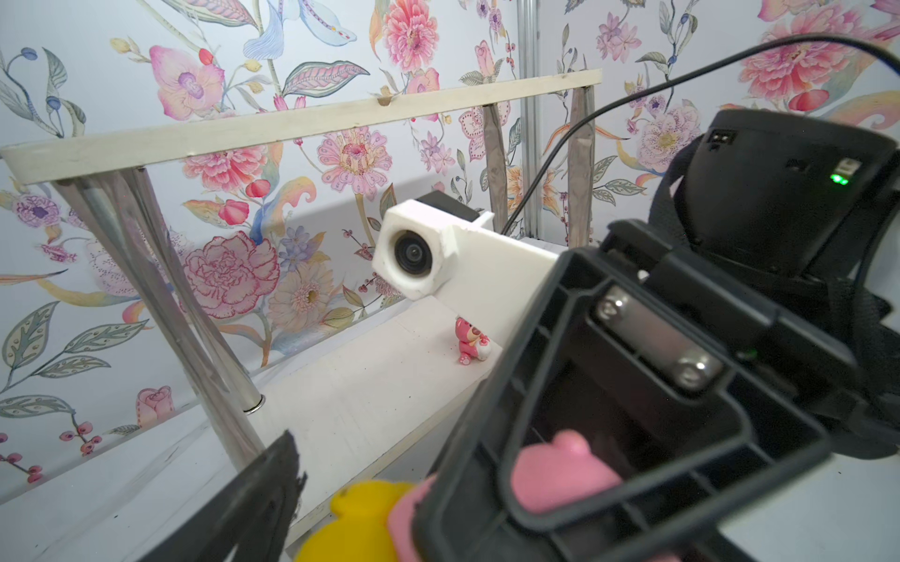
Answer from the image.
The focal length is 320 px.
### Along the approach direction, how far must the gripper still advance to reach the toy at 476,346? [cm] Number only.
24.7

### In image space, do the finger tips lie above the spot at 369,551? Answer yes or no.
yes

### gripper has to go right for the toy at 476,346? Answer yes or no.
yes

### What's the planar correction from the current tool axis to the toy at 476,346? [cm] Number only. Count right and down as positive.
[4.2, 16.1]

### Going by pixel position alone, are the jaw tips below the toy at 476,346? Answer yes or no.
yes

